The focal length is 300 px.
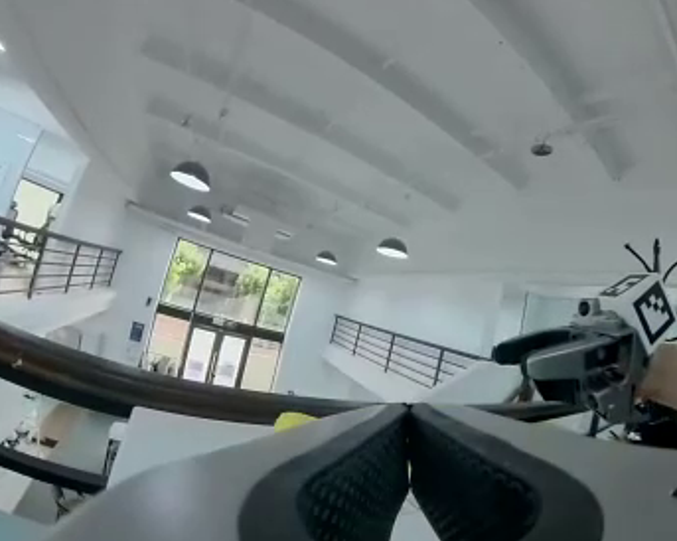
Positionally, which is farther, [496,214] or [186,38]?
[496,214]

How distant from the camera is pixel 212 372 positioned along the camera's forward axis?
7292 millimetres

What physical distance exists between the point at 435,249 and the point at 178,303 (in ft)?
20.025

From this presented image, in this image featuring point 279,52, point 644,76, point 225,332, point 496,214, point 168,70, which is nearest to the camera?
point 644,76

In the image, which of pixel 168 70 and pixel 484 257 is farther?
pixel 484 257

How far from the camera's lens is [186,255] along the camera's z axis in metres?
7.190

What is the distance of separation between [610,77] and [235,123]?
5065 mm

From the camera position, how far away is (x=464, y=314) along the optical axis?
4.748m

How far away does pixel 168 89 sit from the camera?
4.058 meters

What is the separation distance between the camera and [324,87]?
3445mm

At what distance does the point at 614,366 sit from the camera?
20.5 centimetres

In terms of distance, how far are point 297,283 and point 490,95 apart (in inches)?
238.93

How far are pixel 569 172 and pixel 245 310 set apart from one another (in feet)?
23.960

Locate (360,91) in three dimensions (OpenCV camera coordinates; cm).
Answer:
(19.4, -218.0, 331.0)

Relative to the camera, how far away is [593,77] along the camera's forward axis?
1.749 m

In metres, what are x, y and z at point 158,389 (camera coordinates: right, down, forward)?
(-0.328, 0.212, 0.501)

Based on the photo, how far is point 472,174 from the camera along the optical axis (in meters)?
4.233

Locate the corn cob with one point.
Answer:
(289, 421)
